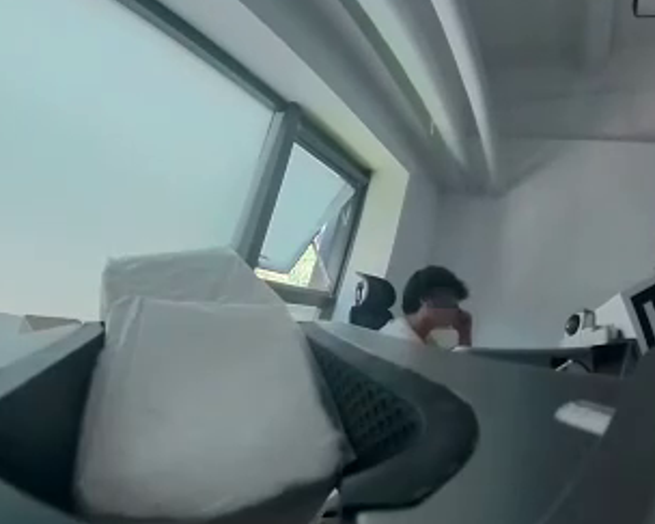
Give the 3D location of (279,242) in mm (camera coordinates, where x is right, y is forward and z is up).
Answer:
(-287, 2003, 113)

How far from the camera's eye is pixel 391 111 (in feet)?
5.72

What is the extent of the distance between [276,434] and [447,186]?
3.00 metres

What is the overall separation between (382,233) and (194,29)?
5.175 feet

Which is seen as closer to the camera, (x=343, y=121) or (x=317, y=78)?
(x=317, y=78)

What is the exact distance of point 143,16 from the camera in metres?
0.76

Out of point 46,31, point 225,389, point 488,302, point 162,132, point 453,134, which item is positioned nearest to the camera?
point 225,389

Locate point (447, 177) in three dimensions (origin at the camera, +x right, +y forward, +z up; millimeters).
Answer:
(964, 2632, 616)

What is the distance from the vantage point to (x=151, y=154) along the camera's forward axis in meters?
0.98

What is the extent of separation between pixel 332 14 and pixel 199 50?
542mm

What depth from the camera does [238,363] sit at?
0.11m

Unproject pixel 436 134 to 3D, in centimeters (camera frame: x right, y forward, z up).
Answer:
(67.8, 191.9, 71.1)

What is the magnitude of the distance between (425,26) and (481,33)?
1754mm

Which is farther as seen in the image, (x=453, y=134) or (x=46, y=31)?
(x=453, y=134)

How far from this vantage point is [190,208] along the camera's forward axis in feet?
3.92

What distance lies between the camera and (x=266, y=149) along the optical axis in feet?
4.72

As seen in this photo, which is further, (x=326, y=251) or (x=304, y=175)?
(x=326, y=251)

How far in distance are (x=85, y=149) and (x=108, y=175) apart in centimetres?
12.1

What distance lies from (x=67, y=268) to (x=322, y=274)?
1582 millimetres

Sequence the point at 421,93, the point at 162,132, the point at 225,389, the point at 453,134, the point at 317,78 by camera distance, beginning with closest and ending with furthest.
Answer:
the point at 225,389 → the point at 162,132 → the point at 317,78 → the point at 421,93 → the point at 453,134

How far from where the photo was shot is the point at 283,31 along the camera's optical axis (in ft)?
3.00

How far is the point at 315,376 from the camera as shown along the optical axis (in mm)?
111

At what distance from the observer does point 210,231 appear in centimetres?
131.2
